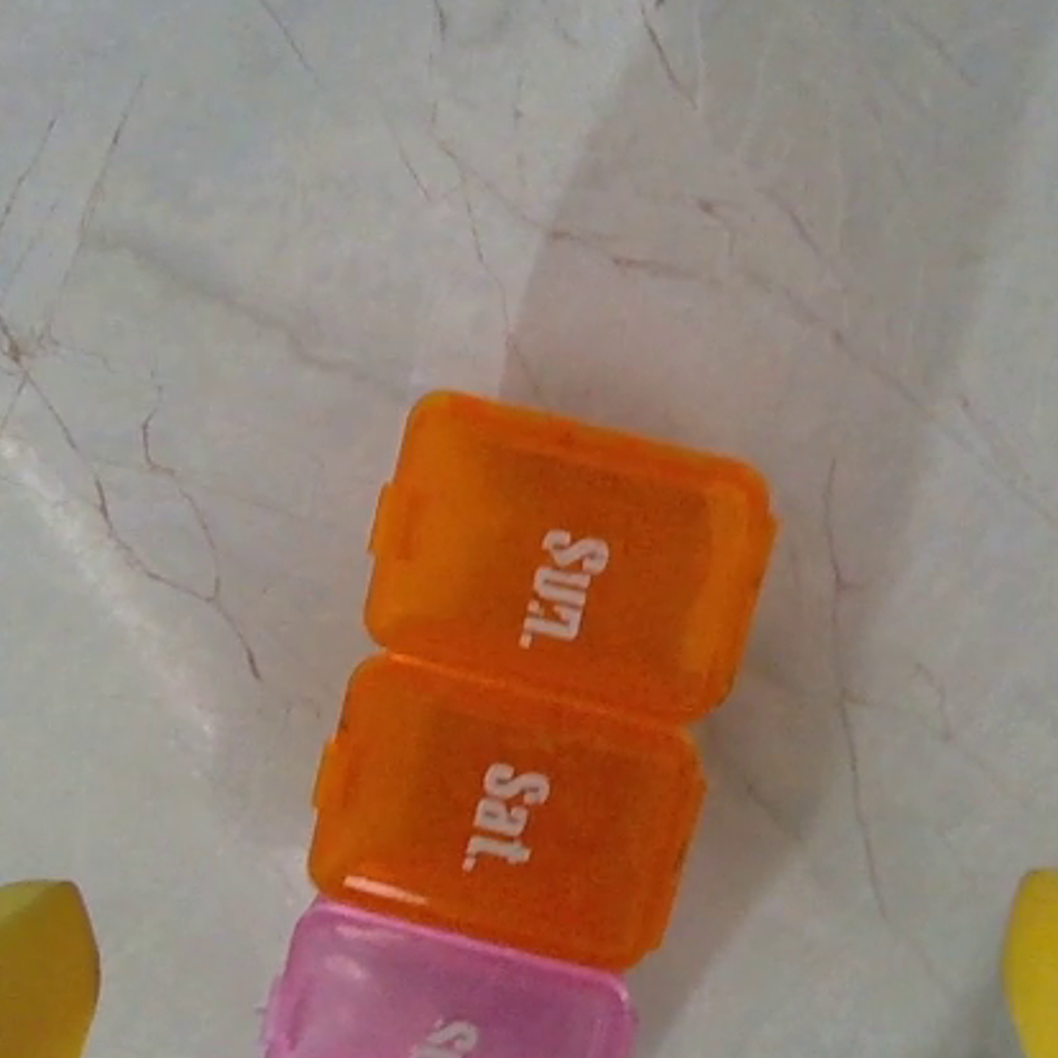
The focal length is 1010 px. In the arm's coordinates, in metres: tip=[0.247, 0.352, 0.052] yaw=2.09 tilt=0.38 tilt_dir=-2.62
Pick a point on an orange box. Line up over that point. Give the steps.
Orange box: pixel (507, 816)
Going straight down, the gripper lands at: (542, 866)
Gap right in the picture ≈ -0.004 m
Gap up in the picture ≈ 0.006 m
Picture right, in the arm's axes = (cos(yaw), sin(yaw)) = (cos(2.09), sin(2.09)) = (-0.496, 0.868)
Picture up, in the arm's axes = (-sin(yaw), cos(yaw)) = (-0.868, -0.496)
Move = gap right × picture right + gap up × picture up = -0.004 × (-0.496, 0.868) + 0.006 × (-0.868, -0.496) = (-0.003, -0.006) m
New position = tip + move = (0.247, 0.352) + (-0.003, -0.006) = (0.244, 0.346) m
Distance to move = √((-0.003)² + (-0.006)²) = 0.007 m
Lined up to begin with (within 0.02 m)? 0.007 < 0.02, so yes
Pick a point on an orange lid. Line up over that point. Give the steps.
Orange lid: pixel (566, 555)
Going straight down, the gripper lands at: (542, 866)
Gap right in the picture ≈ 0.003 m
Gap up in the picture ≈ 0.034 m
Picture right, in the arm's axes = (cos(yaw), sin(yaw)) = (cos(2.09), sin(2.09)) = (-0.496, 0.868)
Picture up, in the arm's axes = (-sin(yaw), cos(yaw)) = (-0.868, -0.496)
Move = gap right × picture right + gap up × picture up = 0.003 × (-0.496, 0.868) + 0.034 × (-0.868, -0.496) = (-0.031, -0.014) m
New position = tip + move = (0.247, 0.352) + (-0.031, -0.014) = (0.216, 0.338) m
Distance to move = √((-0.031)² + (-0.014)²) = 0.034 m
Lined up to begin with (within 0.02 m)? 0.034 ≥ 0.02, so no
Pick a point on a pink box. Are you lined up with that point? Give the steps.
Pink box: pixel (422, 1046)
Going straight down, the gripper lands at: (542, 866)
Gap right in the picture ≈ -0.013 m
Gap up in the picture ≈ -0.021 m
Picture right, in the arm's axes = (cos(yaw), sin(yaw)) = (cos(2.09), sin(2.09)) = (-0.496, 0.868)
Picture up, in the arm's axes = (-sin(yaw), cos(yaw)) = (-0.868, -0.496)
Move = gap right × picture right + gap up × picture up = -0.013 × (-0.496, 0.868) + (-0.021) × (-0.868, -0.496) = (0.025, -0.001) m
New position = tip + move = (0.247, 0.352) + (0.025, -0.001) = (0.272, 0.351) m
Distance to move = √(0.025² + (-0.001)²) = 0.025 m
Lined up (within 0.02 m)? 0.025 ≥ 0.02, so no
